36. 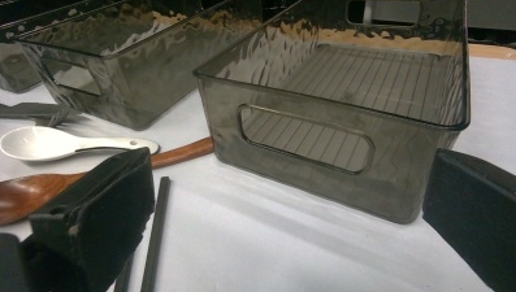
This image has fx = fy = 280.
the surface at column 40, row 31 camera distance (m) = 0.304
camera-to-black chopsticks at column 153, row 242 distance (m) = 0.178
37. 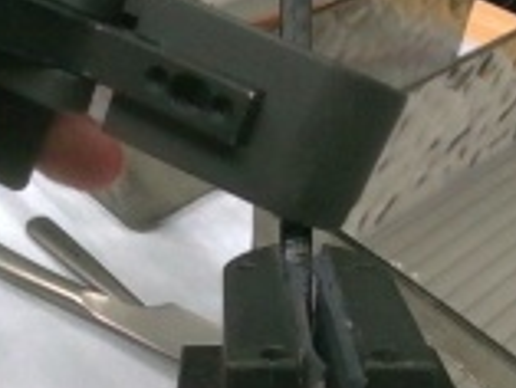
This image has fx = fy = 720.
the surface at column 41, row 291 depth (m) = 0.291
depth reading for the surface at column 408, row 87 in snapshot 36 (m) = 0.286
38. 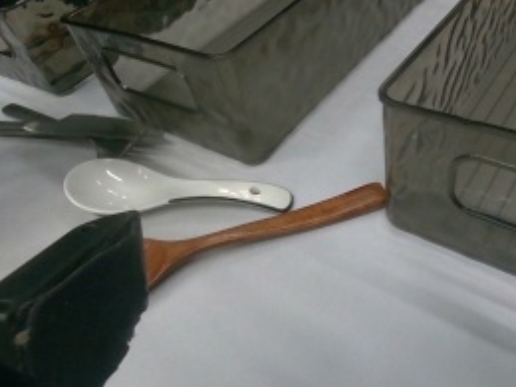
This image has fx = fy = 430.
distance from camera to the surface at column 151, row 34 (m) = 0.356
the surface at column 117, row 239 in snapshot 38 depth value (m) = 0.077
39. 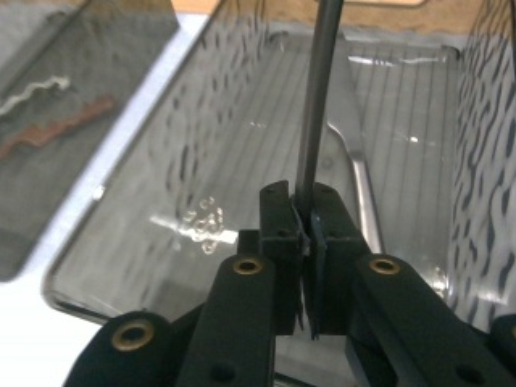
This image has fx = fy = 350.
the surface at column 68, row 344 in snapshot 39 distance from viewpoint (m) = 0.186
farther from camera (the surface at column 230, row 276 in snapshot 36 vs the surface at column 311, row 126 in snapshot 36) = surface at column 311, row 126 in snapshot 36
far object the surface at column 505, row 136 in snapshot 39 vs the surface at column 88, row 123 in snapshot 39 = surface at column 88, row 123 in snapshot 39
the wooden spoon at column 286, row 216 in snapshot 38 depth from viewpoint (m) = 0.227
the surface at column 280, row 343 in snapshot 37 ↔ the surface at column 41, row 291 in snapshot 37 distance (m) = 0.235
